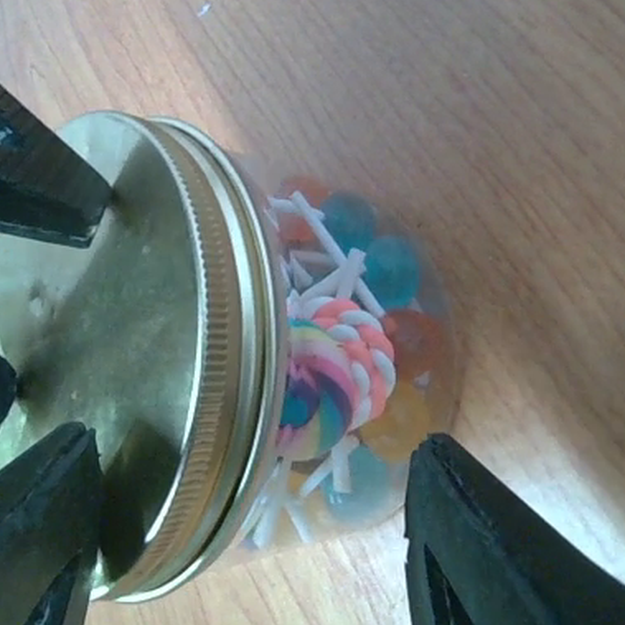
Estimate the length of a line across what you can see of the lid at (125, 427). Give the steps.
Real size ≈ 7.4 cm
Opposite edges: (123, 599), (130, 117)
Size in the image = √((130 - 123)² + (599 - 117)²) = 482 px
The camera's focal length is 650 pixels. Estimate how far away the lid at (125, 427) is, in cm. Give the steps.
Depth = focal length · real size / size in the image = 650 · 7.4 / 482 = 10.0 cm
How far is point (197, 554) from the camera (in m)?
0.095
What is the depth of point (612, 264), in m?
0.109
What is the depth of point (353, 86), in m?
0.156
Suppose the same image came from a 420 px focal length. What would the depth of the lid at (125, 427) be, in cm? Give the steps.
Depth = focal length · real size / size in the image = 420 · 7.4 / 482 = 6.4 cm
